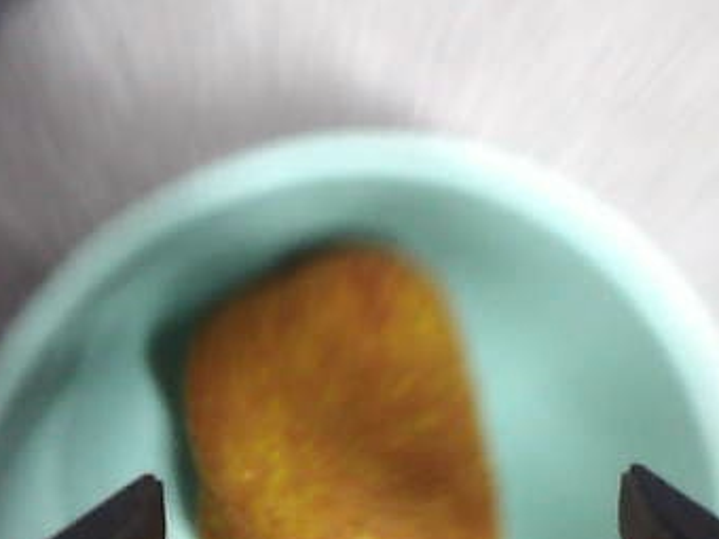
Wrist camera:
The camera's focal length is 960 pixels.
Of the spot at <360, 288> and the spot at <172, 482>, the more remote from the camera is the spot at <172, 482>.
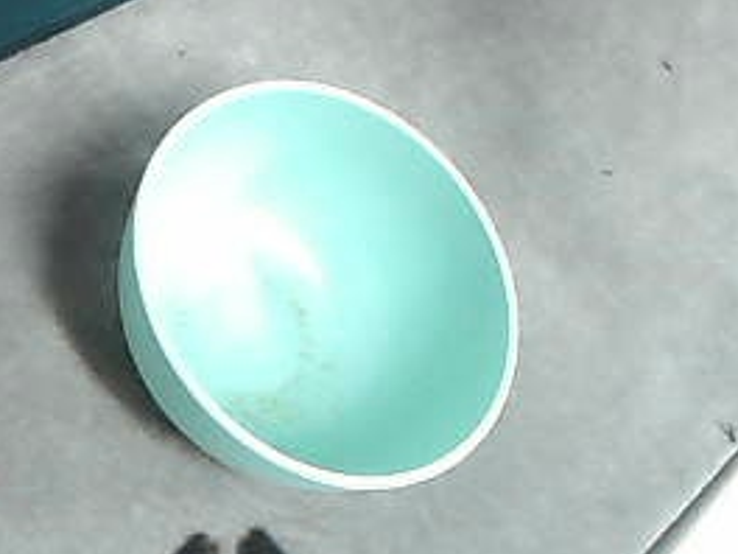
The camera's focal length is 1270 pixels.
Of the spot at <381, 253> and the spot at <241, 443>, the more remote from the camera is the spot at <381, 253>.
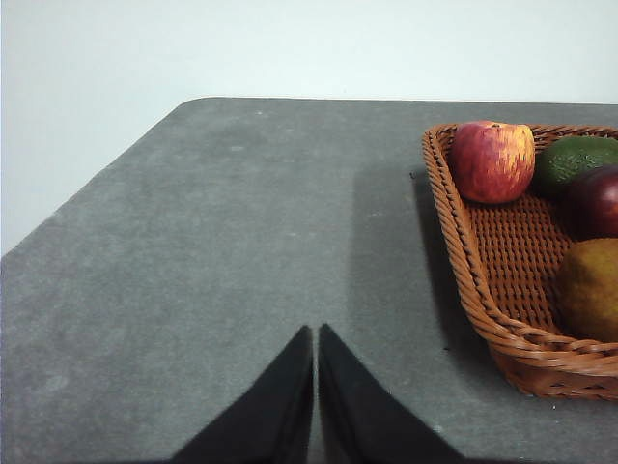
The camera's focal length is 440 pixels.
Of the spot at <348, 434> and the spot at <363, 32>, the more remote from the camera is the spot at <363, 32>.
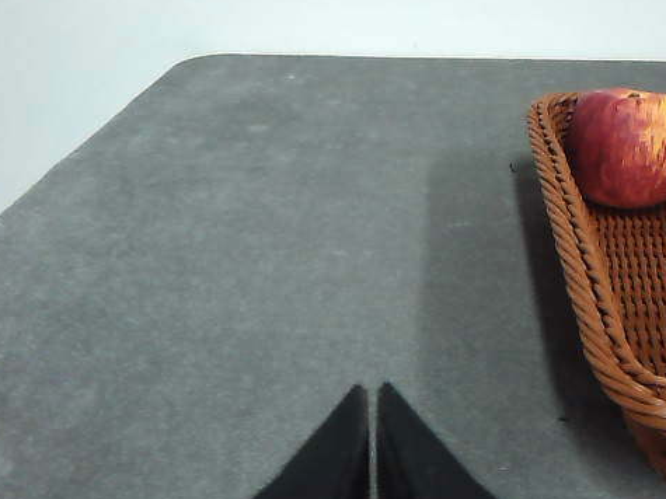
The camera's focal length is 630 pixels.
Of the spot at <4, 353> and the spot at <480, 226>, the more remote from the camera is the spot at <480, 226>.
